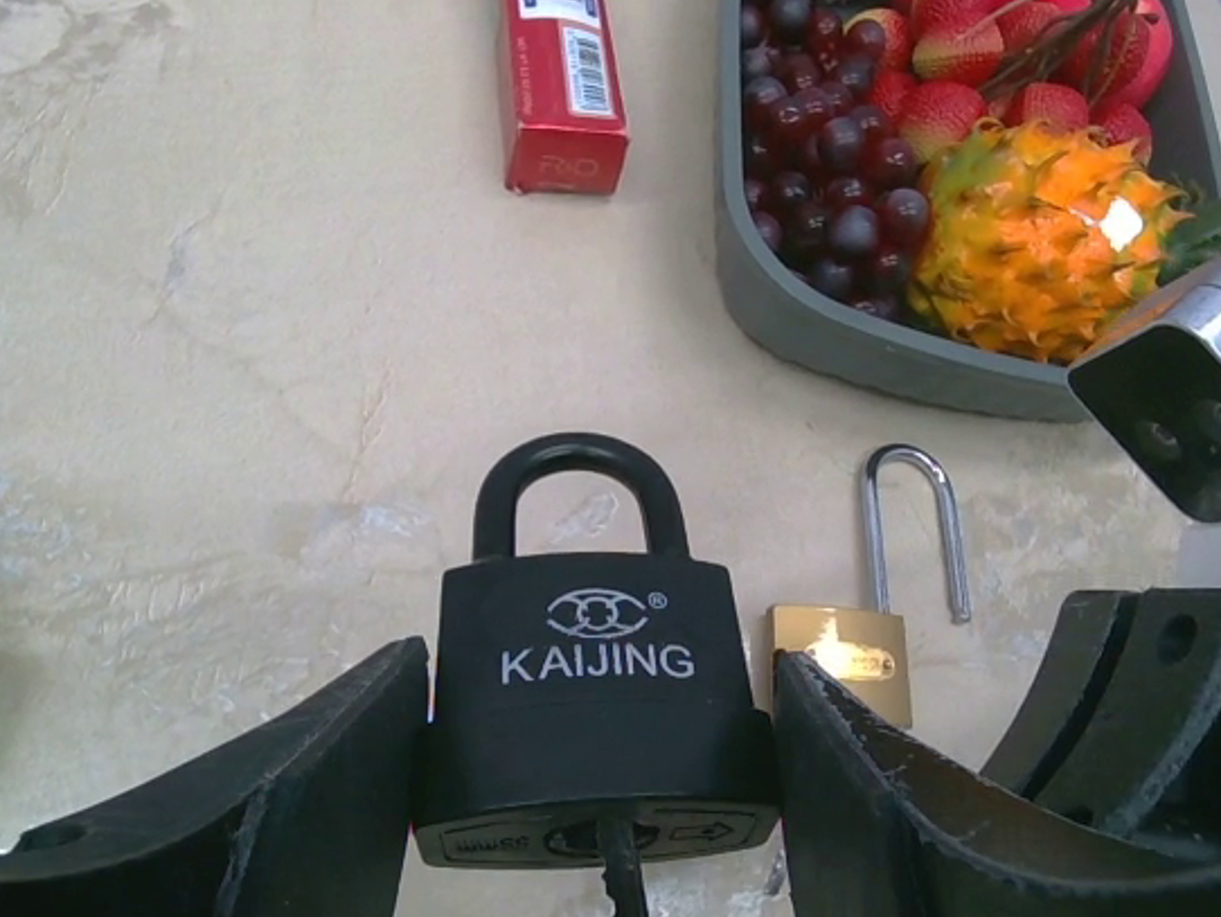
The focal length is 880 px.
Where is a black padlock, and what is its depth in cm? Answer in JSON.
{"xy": [591, 692], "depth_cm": 13.7}
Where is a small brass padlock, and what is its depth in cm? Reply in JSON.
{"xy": [861, 647], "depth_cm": 34.0}
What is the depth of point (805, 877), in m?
0.127
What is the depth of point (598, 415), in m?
0.363
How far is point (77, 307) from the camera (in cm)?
32.4
